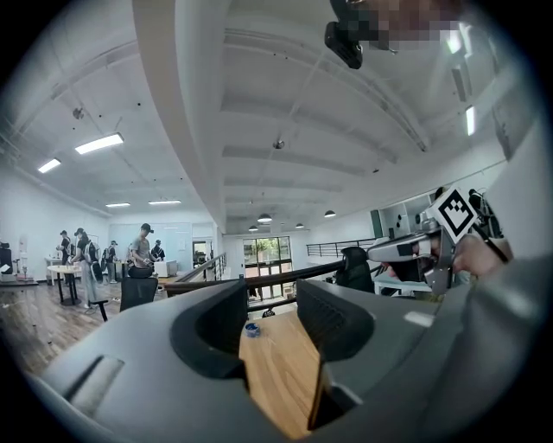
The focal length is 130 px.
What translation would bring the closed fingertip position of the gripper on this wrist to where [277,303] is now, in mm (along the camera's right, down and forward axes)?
(23, 631, 848)

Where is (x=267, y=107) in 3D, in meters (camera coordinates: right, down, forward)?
(-0.129, -2.209, 2.091)

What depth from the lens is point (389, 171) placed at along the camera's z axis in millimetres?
4413

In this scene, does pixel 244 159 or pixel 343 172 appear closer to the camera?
pixel 244 159

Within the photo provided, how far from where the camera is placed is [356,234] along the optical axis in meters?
6.083

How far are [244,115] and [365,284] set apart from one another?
10.349 feet

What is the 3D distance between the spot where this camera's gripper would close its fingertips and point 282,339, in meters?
0.744

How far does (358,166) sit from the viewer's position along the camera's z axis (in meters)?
4.522

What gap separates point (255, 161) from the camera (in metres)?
3.897

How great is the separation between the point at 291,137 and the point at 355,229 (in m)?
5.626

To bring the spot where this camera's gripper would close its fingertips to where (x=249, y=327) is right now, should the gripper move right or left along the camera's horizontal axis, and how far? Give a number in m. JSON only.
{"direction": "left", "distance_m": 0.157}

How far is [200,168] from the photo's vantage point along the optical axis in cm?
136.8

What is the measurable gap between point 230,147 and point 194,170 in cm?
227.1

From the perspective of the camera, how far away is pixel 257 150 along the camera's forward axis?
3416mm

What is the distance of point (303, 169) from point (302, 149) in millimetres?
1083

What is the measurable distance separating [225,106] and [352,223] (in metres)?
7.166

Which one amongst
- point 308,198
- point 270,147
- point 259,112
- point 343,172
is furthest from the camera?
point 308,198

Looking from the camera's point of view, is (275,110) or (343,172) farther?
(343,172)

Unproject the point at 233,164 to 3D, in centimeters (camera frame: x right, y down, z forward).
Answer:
(-129.3, -176.8, 389.4)

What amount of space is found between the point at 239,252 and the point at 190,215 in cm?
407.4

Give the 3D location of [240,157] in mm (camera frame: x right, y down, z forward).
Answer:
(-946, -1757, 3422)

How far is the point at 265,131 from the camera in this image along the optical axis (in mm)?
2768

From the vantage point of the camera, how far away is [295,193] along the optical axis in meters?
6.453

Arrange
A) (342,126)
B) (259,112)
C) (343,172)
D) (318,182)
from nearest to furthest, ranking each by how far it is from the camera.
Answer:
(259,112)
(342,126)
(343,172)
(318,182)

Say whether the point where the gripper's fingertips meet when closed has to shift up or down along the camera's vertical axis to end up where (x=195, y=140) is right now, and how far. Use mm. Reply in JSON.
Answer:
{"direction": "up", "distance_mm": 809}

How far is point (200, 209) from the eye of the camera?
5323mm

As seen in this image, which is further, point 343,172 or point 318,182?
point 318,182
